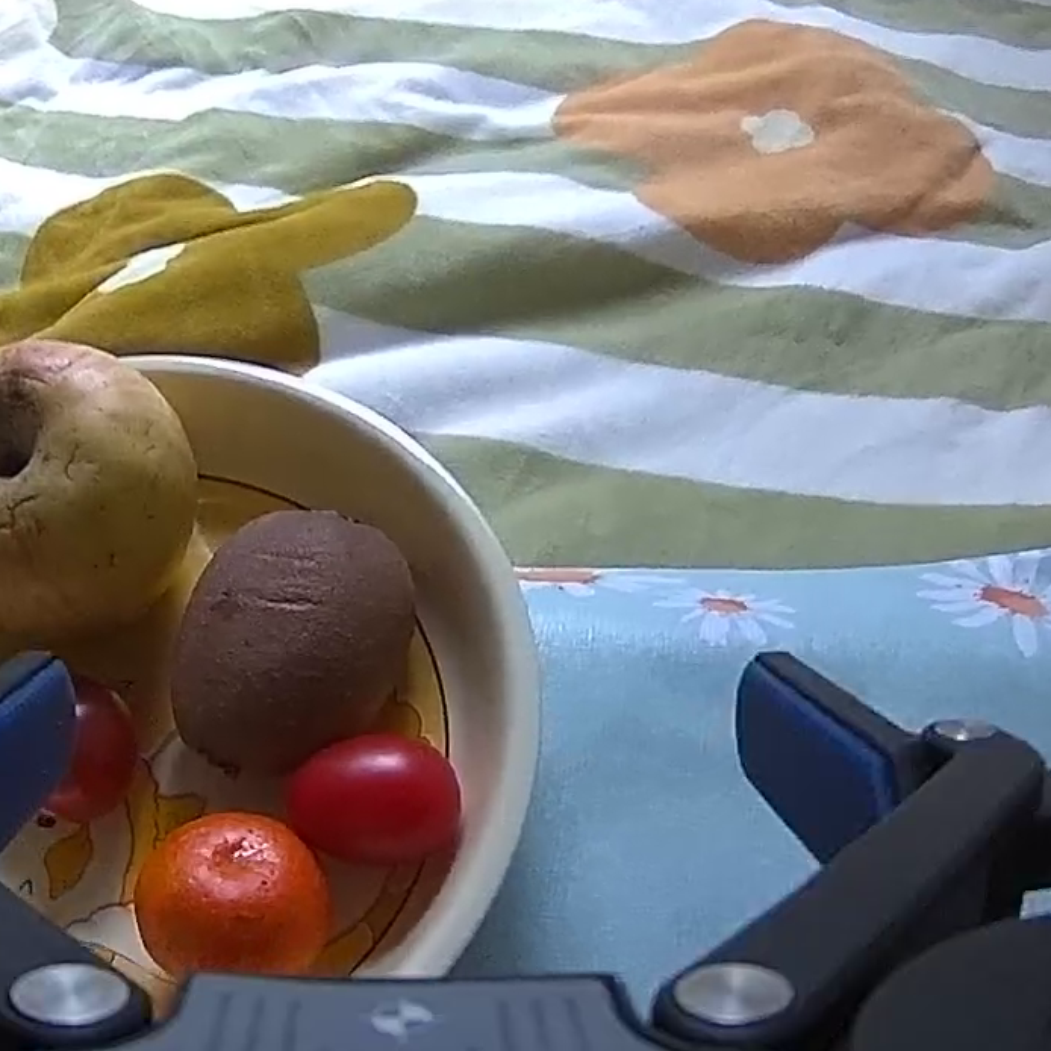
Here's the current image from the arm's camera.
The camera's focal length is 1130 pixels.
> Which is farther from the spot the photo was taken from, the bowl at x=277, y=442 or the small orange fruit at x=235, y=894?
bowl
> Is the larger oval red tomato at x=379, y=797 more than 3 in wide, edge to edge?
no
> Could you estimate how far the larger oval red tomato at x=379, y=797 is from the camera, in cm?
21.2
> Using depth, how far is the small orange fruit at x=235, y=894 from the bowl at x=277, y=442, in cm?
12.4
